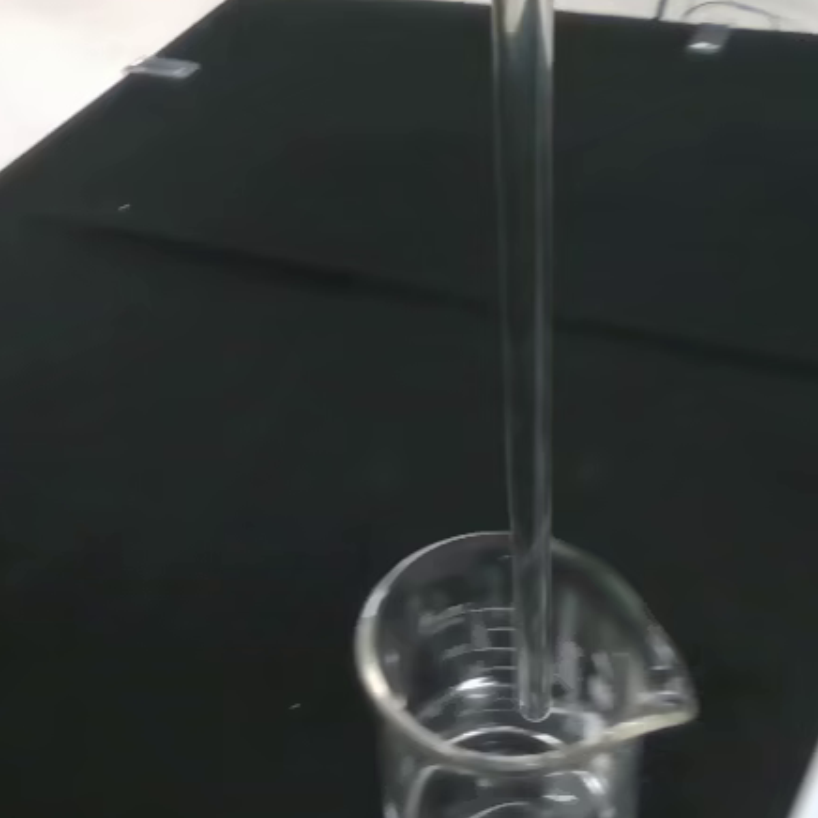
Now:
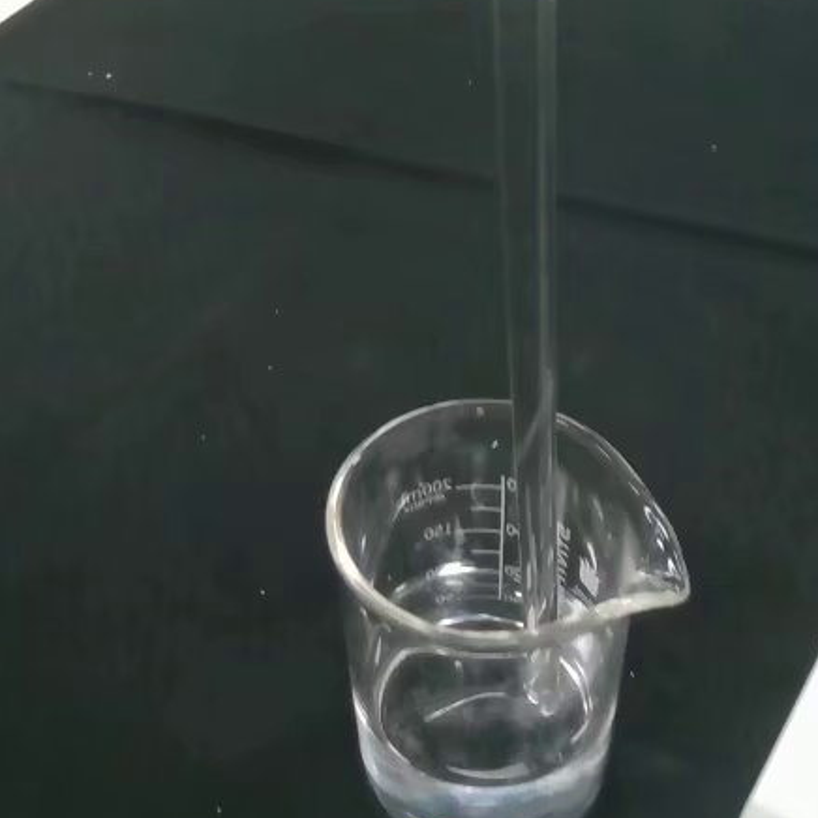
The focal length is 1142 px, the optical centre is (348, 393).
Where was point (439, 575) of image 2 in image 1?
[460, 690]
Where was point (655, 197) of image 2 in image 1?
[643, 312]
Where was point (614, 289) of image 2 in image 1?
[609, 402]
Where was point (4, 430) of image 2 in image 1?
[40, 556]
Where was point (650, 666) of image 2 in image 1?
[661, 771]
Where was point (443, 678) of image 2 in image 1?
[469, 792]
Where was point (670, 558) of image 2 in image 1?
[676, 678]
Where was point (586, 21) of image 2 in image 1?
[570, 143]
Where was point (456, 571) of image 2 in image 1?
[476, 686]
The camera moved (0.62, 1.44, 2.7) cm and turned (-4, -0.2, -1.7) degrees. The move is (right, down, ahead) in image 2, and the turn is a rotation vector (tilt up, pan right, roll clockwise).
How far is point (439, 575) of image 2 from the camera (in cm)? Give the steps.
Match in image 1: (460, 690)
Lens distortion: small
Without the rotation = (460, 690) rotated by (4, 0.2, 1.7) degrees = (455, 610)
Parallax in y = 610 - 575 = 35 px
Pixels from centre = 610 - 393 = 217 px
Depth = (focal length * move down - pixels from centre * move ahead) / parallax = (1142 * 1.44 - 217 * 2.7) / 35 = (1644.48 - 585.9) / 35 = 1058.58 / 35 = 30.2 cm
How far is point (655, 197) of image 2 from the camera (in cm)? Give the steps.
Match in image 1: (643, 312)
Lens distortion: small
Without the rotation = (643, 312) rotated by (4, 0.2, 1.7) degrees = (653, 240)
Parallax in y = 240 - 197 = 43 px
Pixels from centre = 240 - 393 = -153 px
Depth = (focal length * move down - pixels from centre * move ahead) / parallax = (1142 * 1.44 - (-153) * 2.7) / 43 = (1644.48 - (-413.1)) / 43 = 2057.58 / 43 = 47.9 cm
